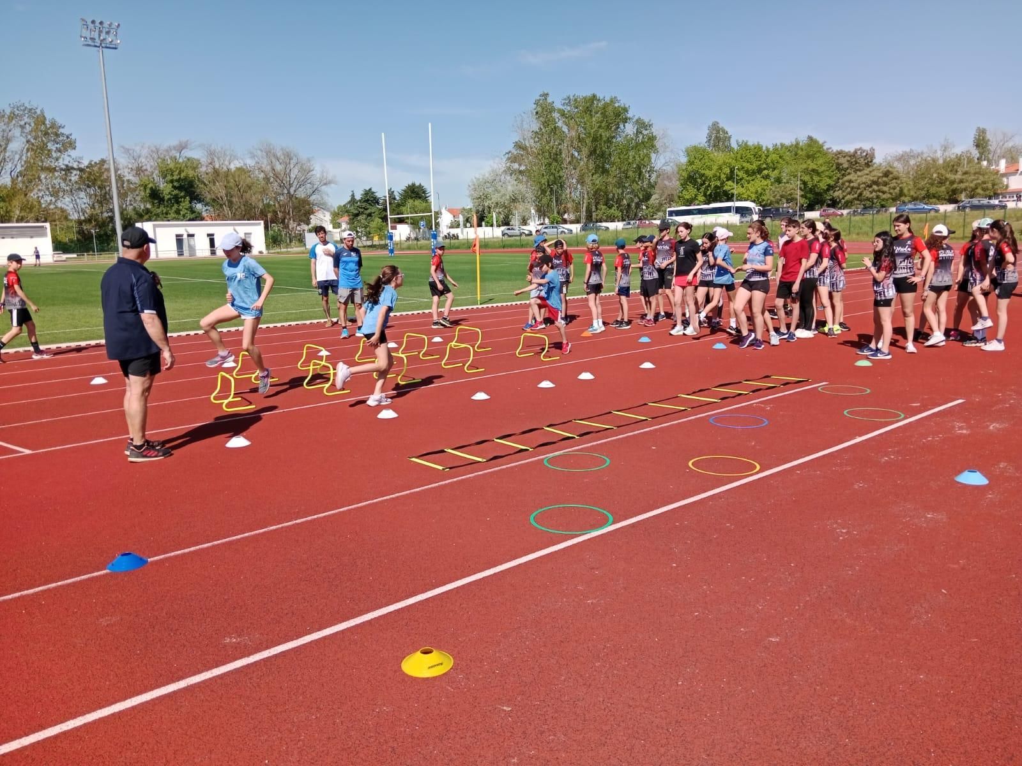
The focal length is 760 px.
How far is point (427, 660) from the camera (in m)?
3.54
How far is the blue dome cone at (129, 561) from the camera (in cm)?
468.4
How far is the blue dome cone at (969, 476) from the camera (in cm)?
582.0
